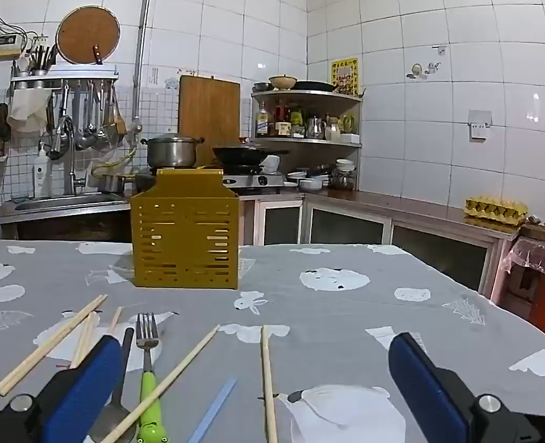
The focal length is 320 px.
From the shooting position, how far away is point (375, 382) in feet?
0.817

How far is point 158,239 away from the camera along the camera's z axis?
1.386 feet

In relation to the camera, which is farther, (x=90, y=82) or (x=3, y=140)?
(x=90, y=82)

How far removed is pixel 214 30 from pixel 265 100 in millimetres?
610

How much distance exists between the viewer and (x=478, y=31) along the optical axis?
132.1 centimetres

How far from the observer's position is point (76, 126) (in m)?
1.379

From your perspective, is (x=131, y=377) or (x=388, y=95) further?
(x=388, y=95)

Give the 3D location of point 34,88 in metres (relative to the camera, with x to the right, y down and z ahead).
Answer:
(-1.140, -0.676, 1.152)

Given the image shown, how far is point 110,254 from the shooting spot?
53.6cm

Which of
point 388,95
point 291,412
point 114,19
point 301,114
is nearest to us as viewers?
point 291,412

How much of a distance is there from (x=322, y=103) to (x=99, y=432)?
221.5 centimetres

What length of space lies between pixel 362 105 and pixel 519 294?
1529 millimetres

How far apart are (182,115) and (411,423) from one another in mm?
1892

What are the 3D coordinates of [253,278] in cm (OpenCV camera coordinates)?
(-2.8, 8.6, 48.4)

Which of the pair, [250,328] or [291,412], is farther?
[250,328]

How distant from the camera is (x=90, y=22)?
51.51 inches

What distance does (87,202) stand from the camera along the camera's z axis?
1220 mm

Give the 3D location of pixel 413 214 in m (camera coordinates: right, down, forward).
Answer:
(0.595, -0.034, 1.265)

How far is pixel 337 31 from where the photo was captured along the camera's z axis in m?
2.101

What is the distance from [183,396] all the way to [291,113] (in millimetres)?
2096

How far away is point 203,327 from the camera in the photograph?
0.335m

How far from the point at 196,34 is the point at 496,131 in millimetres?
1847

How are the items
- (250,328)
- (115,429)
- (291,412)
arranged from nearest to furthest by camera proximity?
(115,429) < (291,412) < (250,328)
